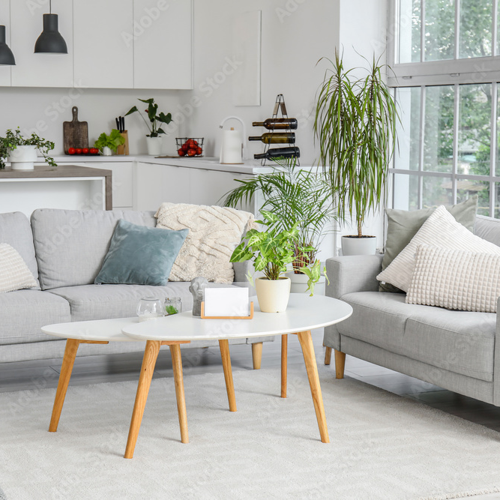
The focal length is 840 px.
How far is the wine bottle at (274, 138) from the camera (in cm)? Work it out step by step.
Edges: (248, 137), (295, 137)
Physical size ≈ 35.1 cm
Size in pixels = 295 - 248 = 47 px
Distance from the camera = focal length * physical size / size in pixels = 840 * 35.1 / 47 = 627.3 cm
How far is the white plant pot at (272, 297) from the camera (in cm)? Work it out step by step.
Edges: (255, 288), (290, 288)
Physical size ≈ 13.2 cm
Size in pixels = 290 - 255 = 35 px
Distance from the camera = focal length * physical size / size in pixels = 840 * 13.2 / 35 = 316.8 cm
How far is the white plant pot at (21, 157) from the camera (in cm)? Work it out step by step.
Edges: (8, 158), (37, 158)
Physical size ≈ 19.4 cm
Size in pixels = 37 - 8 = 29 px
Distance from the camera = focal length * physical size / size in pixels = 840 * 19.4 / 29 = 561.9 cm
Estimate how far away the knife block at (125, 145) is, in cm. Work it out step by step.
Edges: (125, 129), (124, 155)
Physical size ≈ 25.9 cm
Size in pixels = sqrt((125 - 124)^2 + (155 - 129)^2) = 26 px
Distance from the camera = focal length * physical size / size in pixels = 840 * 25.9 / 26 = 836.8 cm
